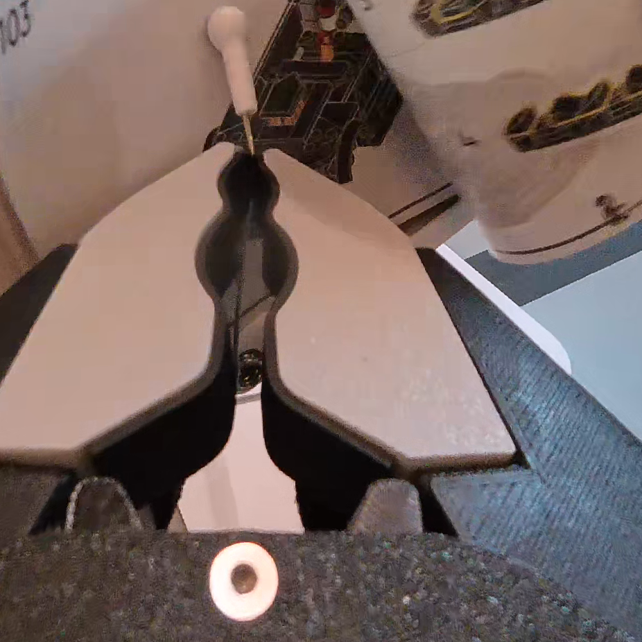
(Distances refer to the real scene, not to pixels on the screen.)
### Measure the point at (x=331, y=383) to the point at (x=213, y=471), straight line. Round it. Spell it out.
twenty-five centimetres

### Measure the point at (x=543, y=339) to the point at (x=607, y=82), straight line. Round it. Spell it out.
twenty-five centimetres

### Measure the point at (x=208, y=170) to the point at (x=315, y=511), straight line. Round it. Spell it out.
twenty-one centimetres

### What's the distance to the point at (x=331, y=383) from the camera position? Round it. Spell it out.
eight centimetres

